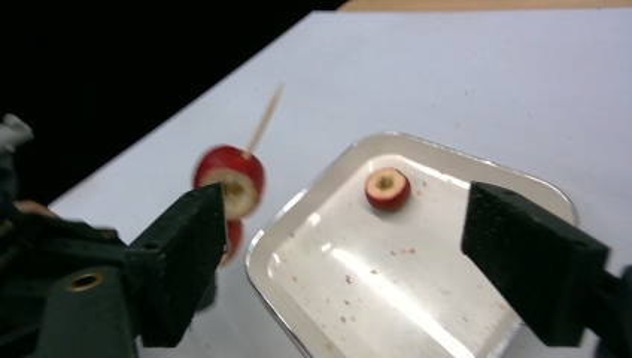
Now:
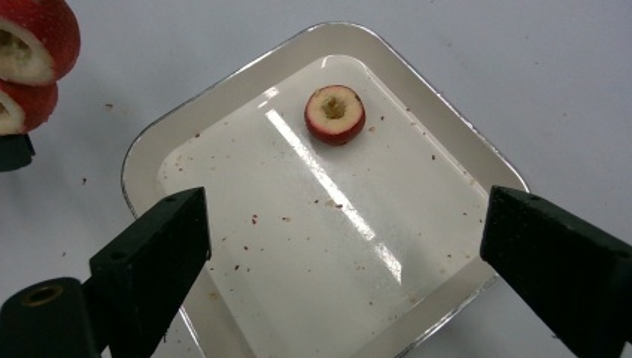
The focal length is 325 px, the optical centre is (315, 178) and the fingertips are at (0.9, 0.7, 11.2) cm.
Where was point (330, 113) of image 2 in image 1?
[383, 187]
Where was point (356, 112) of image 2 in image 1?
[402, 179]
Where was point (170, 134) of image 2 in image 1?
[273, 240]
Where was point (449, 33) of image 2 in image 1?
[454, 118]
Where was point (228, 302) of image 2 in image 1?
[342, 349]
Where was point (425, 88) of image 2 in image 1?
[449, 153]
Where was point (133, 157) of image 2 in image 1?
[252, 257]
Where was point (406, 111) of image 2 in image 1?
[441, 175]
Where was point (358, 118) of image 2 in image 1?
[404, 183]
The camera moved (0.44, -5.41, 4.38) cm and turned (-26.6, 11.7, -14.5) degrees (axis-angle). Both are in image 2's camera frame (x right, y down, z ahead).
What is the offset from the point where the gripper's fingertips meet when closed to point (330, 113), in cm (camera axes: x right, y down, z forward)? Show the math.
In image 1: (383, 187)
Lens distortion: small
Without the rotation = (383, 187) rotated by (26.6, -11.7, 14.5) degrees = (334, 39)
Shift in y = 39 - 113 = -74 px
Pixels from centre = 39 - 178 = -139 px
Depth = (focal length * move down - pixels from centre * move ahead) / shift = (325 * (-5.41) - (-139) * 4.38) / (-74) = (-1758.25 - (-608.82)) / (-74) = -1149.43 / (-74) = 15.5 cm
Right of the camera = (x - centre x) * depth / focal length = (330 - 315) * 15.5 / 325 = 0.7 cm
Down from the camera = (y - centre y) * depth / focal length = (113 - 178) * 15.5 / 325 = -3.1 cm
From the fingertips = (right, down, depth) - fingertips = (0.7, -3.1, 15.5) - (0.9, 0.7, 11.2) = (-0.2, -3.8, 4.3) cm
Between the fingers? no
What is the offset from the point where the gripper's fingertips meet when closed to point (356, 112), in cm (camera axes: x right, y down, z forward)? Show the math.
In image 1: (402, 179)
Lens distortion: small
Without the rotation = (402, 179) rotated by (26.6, -11.7, 14.5) degrees = (355, 37)
Shift in y = 37 - 112 = -75 px
Pixels from centre = 37 - 178 = -141 px
Depth = (focal length * move down - pixels from centre * move ahead) / shift = (325 * (-5.41) - (-141) * 4.38) / (-75) = (-1758.25 - (-617.58)) / (-75) = -1140.67 / (-75) = 15.2 cm
Right of the camera = (x - centre x) * depth / focal length = (356 - 315) * 15.2 / 325 = 1.9 cm
Down from the camera = (y - centre y) * depth / focal length = (112 - 178) * 15.2 / 325 = -3.1 cm
From the fingertips = (right, down, depth) - fingertips = (1.9, -3.1, 15.2) - (0.9, 0.7, 11.2) = (1.0, -3.8, 4.0) cm
Between the fingers? no
